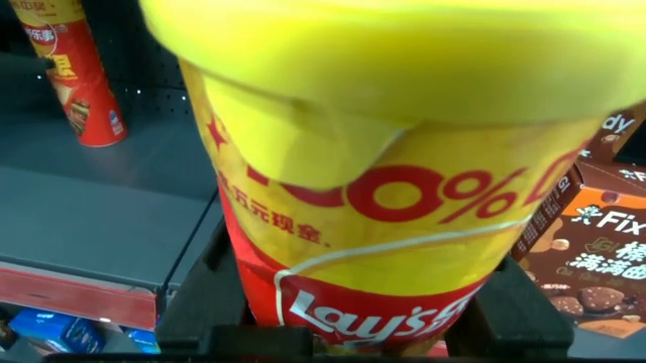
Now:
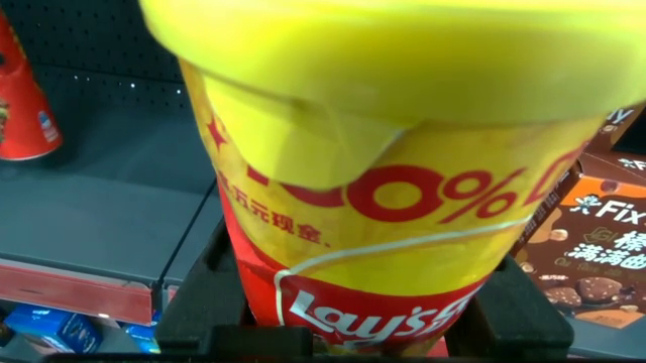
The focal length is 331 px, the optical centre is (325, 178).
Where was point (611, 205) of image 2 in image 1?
[612, 215]
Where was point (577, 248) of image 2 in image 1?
[579, 258]
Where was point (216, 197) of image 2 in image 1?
[218, 200]
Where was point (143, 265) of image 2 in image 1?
[147, 270]
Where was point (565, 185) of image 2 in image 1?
[566, 195]
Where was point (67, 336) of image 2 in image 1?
[70, 340]
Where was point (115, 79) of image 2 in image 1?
[122, 85]
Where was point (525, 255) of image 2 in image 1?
[527, 264]
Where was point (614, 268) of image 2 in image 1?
[616, 278]
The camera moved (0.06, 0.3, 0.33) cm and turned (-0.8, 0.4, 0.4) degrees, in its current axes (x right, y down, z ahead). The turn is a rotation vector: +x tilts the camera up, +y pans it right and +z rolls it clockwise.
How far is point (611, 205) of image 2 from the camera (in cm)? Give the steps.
Match in image 1: (612, 215)
Lens distortion: small
Corrected for the turn = (612, 215) rotated by (0.8, -0.4, -0.4) degrees = (608, 208)
Disparity in x = 608 - 611 = -3 px, too small to triangulate
Depth by eye ~ 21.1 cm
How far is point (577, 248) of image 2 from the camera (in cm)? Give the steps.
Match in image 1: (579, 258)
Lens distortion: small
Corrected for the turn = (579, 258) rotated by (0.8, -0.4, -0.4) degrees = (575, 251)
Disparity in y = 251 - 248 = 3 px, too small to triangulate
Depth by eye ~ 24.2 cm
